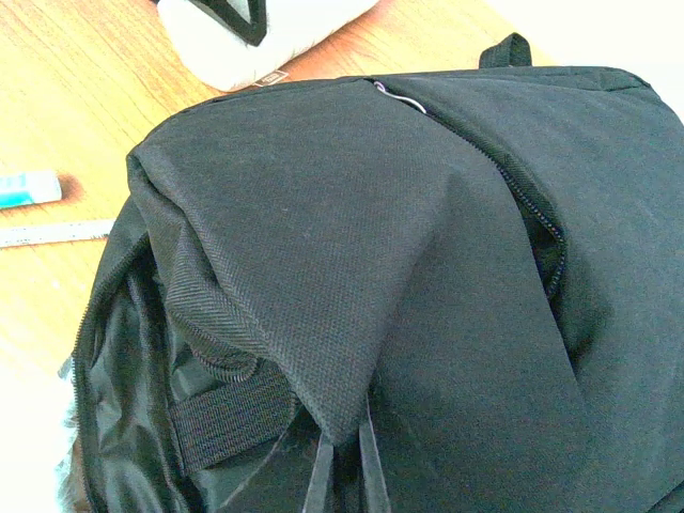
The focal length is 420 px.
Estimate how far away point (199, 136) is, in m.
0.134
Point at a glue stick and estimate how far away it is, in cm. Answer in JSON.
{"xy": [34, 187], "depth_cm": 25.1}
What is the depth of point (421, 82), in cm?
18.4
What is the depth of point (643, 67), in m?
0.419
